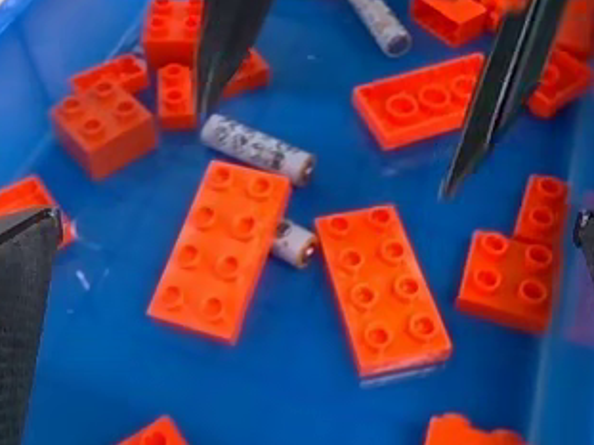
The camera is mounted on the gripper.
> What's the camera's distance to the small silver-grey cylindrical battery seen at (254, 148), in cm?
27.9 cm.
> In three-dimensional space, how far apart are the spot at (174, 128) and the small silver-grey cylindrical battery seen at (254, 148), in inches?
1.5 in.
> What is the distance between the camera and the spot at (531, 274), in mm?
250 mm.
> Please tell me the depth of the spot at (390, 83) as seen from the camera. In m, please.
0.299 m.
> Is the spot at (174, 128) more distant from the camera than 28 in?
No.
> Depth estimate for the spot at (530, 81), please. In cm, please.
20.3 cm.
